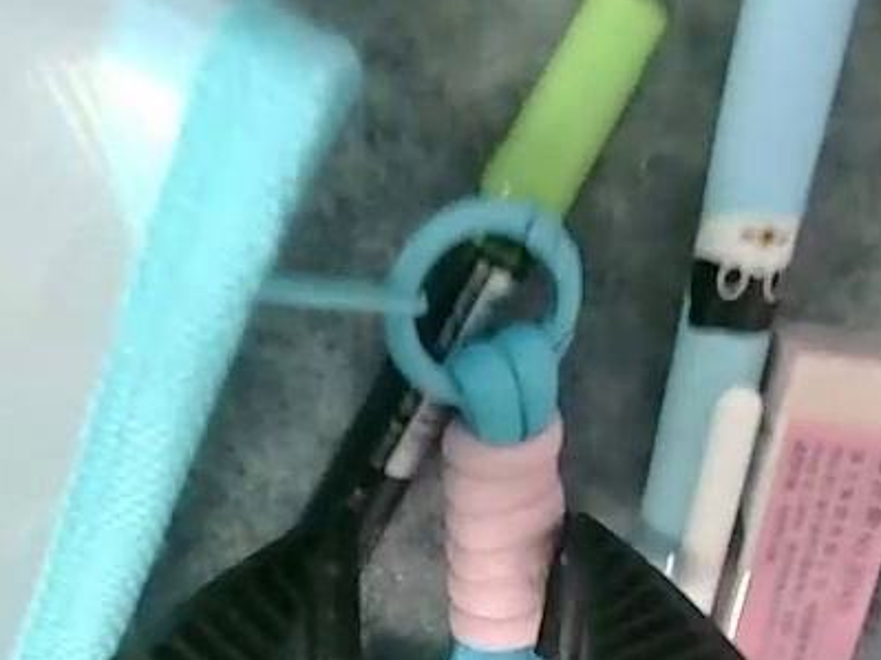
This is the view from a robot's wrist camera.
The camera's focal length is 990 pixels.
Input: After a 90-degree counterclockwise rotation of the image, is the green pen near (575, 91) positioned below or above the light blue pen near (773, 190)?
A) below
B) above
Output: A
Input: After rotating the picture half a turn, is the green pen near (575, 91) on the right or left of the pink eraser?
A) left
B) right
Output: B
Input: If this photo were flipped upside down, would the light blue pen near (773, 190) appear below the pink eraser?
A) yes
B) no
Output: A
